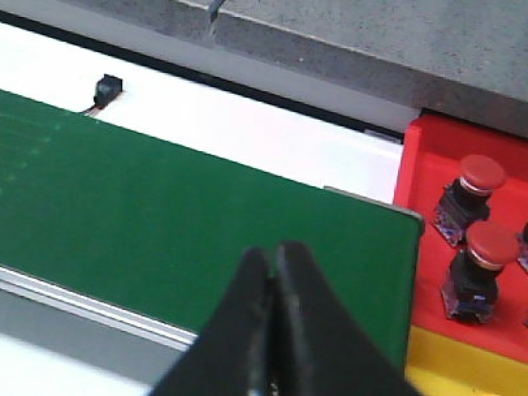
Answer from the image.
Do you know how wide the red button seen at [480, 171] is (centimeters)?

A gripper closing on the red button seen at [480, 171] needs an opening of about 3.5cm.

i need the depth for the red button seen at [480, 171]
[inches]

From where the picture was taken, the red button seen at [480, 171] is about 20.0in away.

